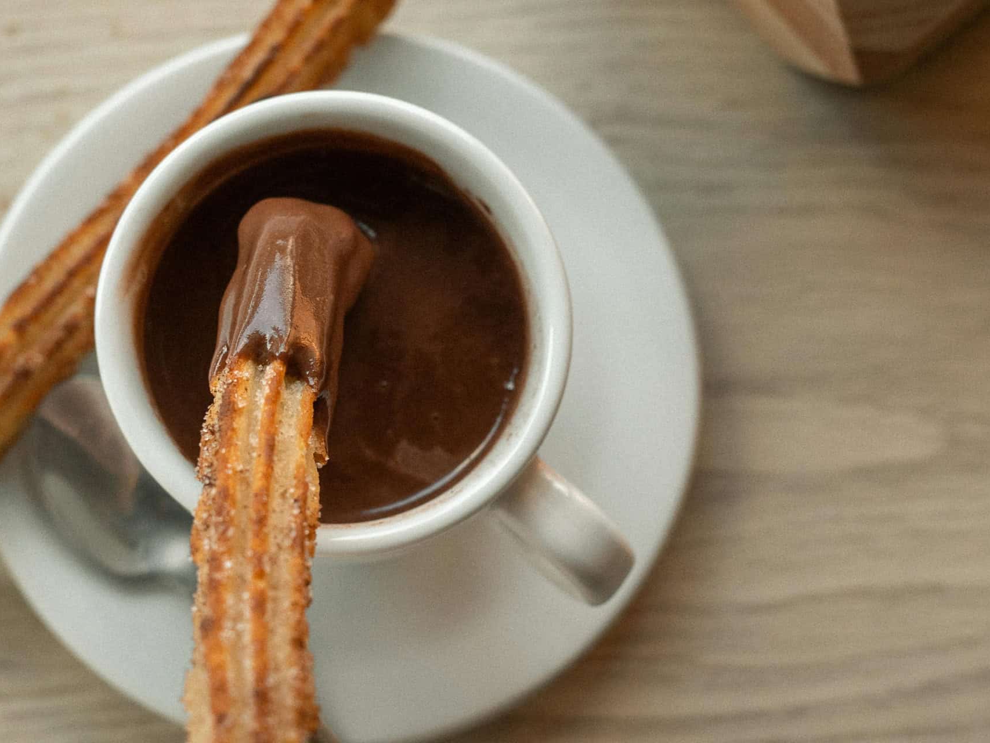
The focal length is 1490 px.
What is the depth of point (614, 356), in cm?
31.6
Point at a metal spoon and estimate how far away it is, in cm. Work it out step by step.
Position in the image: (104, 490)
Endpoints: (44, 401), (184, 586)
Apparent span = sqrt((184 - 44)**2 + (586 - 401)**2) = 232 px
Actual span ~ 4.8 cm
Depth = focal length * actual span / apparent span = 1490 * 4.8 / 232 = 30.8 cm
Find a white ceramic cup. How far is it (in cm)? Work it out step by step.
Position in the image: (505, 461)
Endpoints: (166, 158), (630, 550)
Apparent span = sqrt((630 - 166)**2 + (550 - 158)**2) = 607 px
Actual span ~ 10.9 cm
Depth = focal length * actual span / apparent span = 1490 * 10.9 / 607 = 26.8 cm
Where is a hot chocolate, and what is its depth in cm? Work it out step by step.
Position in the image: (391, 328)
Endpoints: (178, 197), (505, 414)
Apparent span = sqrt((505 - 178)**2 + (414 - 197)**2) = 392 px
Actual span ~ 7.4 cm
Depth = focal length * actual span / apparent span = 1490 * 7.4 / 392 = 28.1 cm
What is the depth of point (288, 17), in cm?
30.3
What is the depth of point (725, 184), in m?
0.344
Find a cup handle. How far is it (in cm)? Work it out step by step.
Position in the image: (566, 534)
Endpoints: (515, 480), (617, 588)
Apparent span = sqrt((617 - 515)**2 + (588 - 480)**2) = 149 px
Actual span ~ 2.7 cm
Depth = focal length * actual span / apparent span = 1490 * 2.7 / 149 = 27.0 cm
